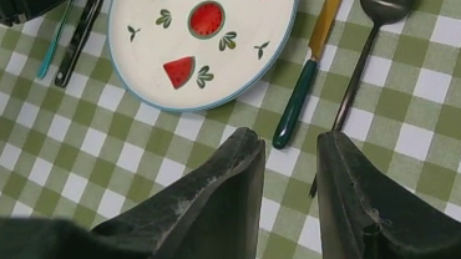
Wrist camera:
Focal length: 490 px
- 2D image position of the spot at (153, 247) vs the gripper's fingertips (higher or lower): lower
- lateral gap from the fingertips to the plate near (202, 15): left: 91 millimeters
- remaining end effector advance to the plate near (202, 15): 272 millimeters
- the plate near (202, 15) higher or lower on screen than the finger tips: higher
